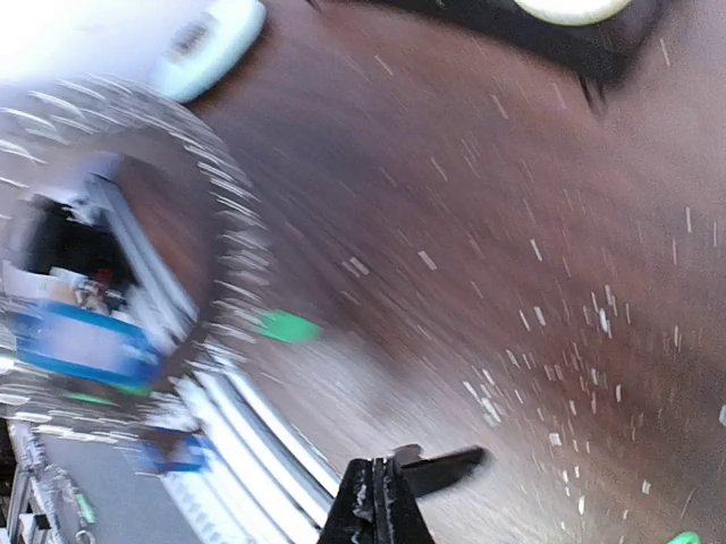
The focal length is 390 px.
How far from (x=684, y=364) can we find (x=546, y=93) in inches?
8.28

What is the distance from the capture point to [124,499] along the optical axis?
1.032ft

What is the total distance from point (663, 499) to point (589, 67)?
0.909 ft

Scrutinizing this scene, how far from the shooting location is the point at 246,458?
0.269 m

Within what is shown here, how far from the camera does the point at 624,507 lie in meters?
0.161

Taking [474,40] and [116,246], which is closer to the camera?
[474,40]

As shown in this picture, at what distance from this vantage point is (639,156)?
209mm

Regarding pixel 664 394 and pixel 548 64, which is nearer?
pixel 664 394

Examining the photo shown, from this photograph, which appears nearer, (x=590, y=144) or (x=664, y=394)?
(x=664, y=394)

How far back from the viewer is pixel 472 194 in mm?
253

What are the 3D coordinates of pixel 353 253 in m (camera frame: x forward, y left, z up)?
(0.279, 0.011, 0.011)

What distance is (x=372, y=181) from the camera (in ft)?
0.945

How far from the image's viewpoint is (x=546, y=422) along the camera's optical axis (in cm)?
19.6

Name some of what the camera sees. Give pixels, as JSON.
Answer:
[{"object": "keyring", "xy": [227, 204]}]

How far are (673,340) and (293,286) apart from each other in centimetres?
26.7

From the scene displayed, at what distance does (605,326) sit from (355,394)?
0.542 ft

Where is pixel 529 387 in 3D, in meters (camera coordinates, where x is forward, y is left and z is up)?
(0.206, -0.095, -0.070)

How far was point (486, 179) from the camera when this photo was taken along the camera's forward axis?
25.1 centimetres
